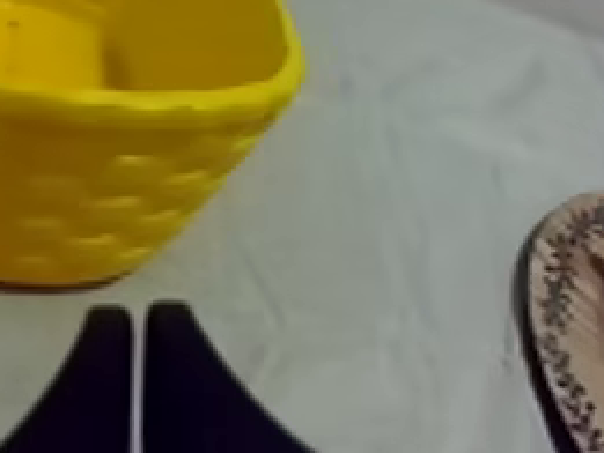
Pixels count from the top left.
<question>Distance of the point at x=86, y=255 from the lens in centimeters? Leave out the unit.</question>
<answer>33.9</answer>
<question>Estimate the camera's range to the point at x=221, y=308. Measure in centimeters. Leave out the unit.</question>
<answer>39.1</answer>
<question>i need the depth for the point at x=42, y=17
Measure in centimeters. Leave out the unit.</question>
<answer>48.1</answer>
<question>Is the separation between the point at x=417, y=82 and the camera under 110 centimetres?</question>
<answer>yes</answer>
